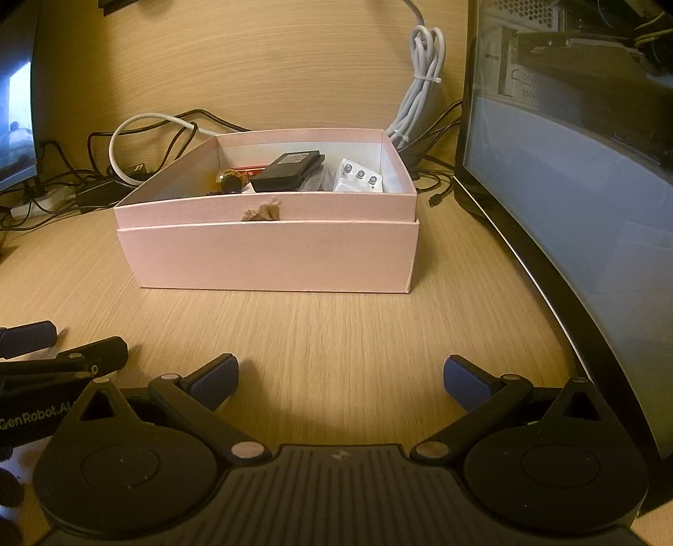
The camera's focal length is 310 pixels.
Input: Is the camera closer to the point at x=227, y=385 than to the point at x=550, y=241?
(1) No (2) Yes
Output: 2
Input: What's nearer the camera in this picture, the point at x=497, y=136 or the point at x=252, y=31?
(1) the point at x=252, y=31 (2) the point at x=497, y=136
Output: 2
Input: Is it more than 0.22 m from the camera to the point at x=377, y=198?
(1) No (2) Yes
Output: 1
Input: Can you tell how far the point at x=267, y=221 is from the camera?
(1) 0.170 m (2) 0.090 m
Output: 1
